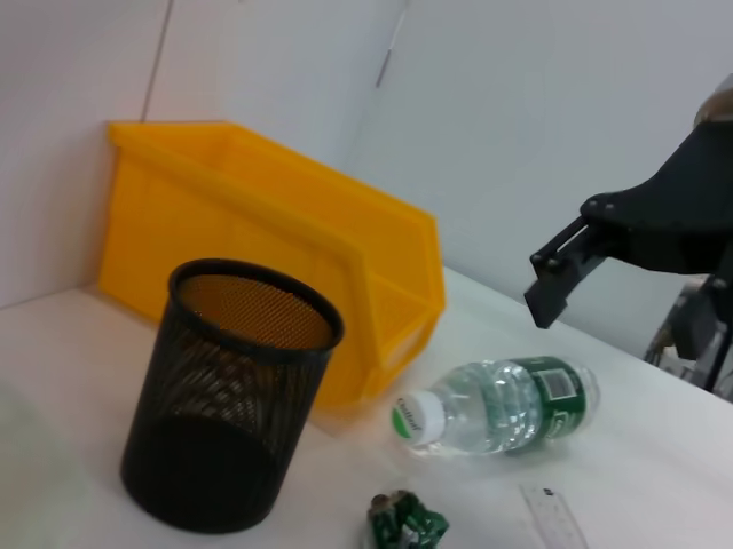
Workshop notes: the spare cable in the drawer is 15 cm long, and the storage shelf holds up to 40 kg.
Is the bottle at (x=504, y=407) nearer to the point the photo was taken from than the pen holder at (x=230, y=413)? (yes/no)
no
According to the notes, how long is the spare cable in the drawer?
The spare cable in the drawer is 15 cm long.
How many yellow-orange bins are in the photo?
One
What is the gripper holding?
Nothing
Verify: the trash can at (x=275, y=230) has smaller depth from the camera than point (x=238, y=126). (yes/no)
yes
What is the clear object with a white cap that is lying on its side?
A plastic bottle
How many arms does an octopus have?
Eight
